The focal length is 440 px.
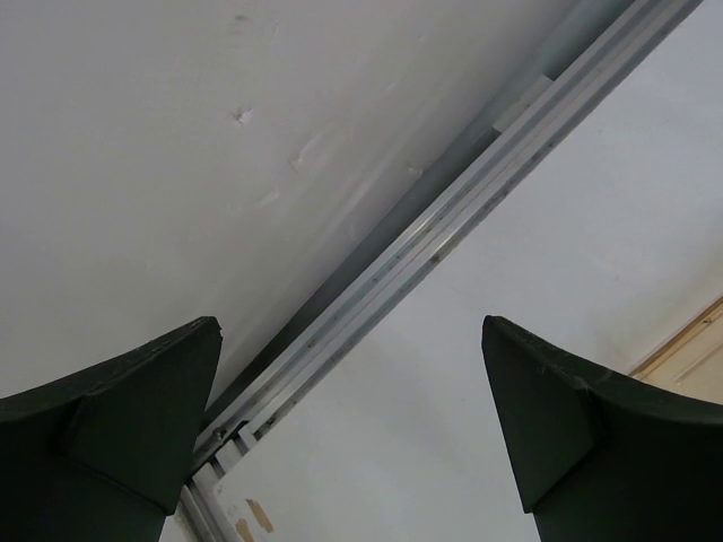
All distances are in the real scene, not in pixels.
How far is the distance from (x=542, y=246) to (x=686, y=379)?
0.126 metres

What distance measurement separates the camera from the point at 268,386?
0.400m

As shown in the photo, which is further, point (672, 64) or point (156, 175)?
point (672, 64)

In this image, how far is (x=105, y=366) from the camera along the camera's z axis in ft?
0.327

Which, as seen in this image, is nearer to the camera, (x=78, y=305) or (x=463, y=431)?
(x=78, y=305)

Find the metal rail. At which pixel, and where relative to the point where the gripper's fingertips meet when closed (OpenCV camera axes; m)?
(453, 227), offset (0.080, -0.058, 0.223)

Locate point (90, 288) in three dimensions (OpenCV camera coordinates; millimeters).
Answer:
(-160, 7, 257)

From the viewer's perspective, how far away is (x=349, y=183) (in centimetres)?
36.7

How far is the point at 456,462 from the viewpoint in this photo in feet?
1.019

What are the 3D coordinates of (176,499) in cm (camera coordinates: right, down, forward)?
(-5.1, 6.1, 11.9)

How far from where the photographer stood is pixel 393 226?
44.3 cm

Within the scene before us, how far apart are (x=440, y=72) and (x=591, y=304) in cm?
21.3

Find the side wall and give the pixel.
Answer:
[171,136]

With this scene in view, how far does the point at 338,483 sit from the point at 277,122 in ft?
0.858

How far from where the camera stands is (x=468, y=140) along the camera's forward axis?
1.466ft

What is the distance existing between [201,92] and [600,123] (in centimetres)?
29.7

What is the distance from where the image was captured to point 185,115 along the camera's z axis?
0.744 feet

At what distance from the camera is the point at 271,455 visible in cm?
35.7

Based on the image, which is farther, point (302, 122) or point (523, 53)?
point (523, 53)
